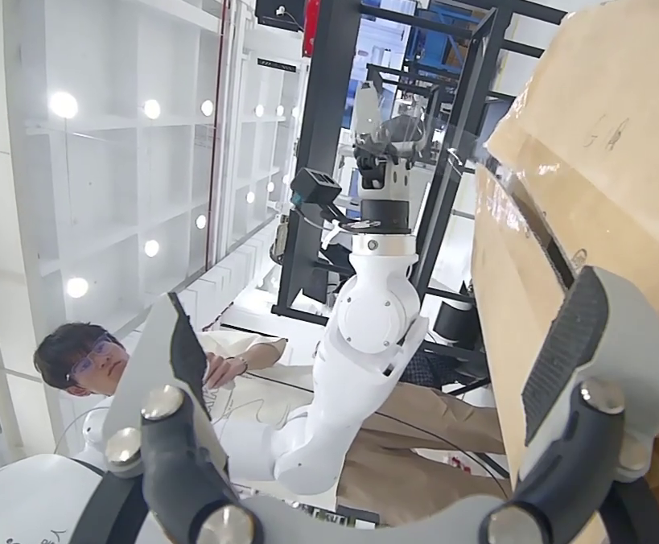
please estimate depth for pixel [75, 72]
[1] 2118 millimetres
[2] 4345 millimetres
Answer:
2
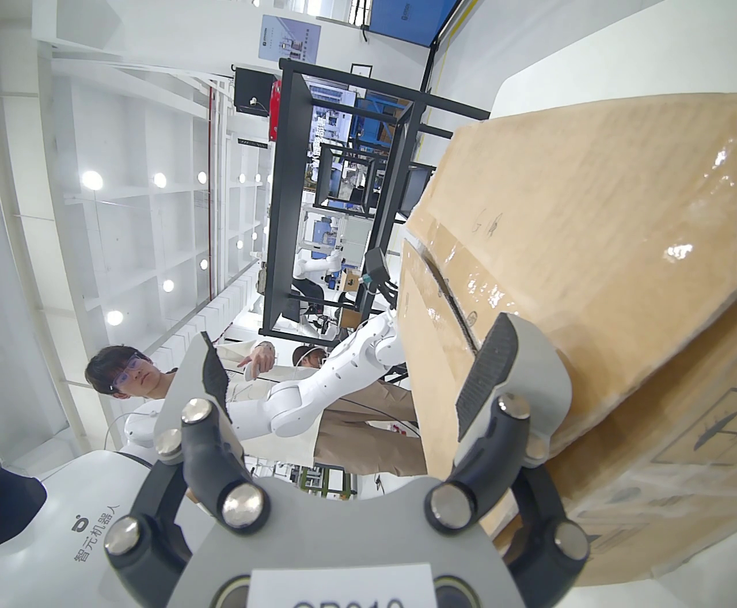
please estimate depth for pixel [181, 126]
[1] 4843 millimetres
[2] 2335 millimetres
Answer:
1
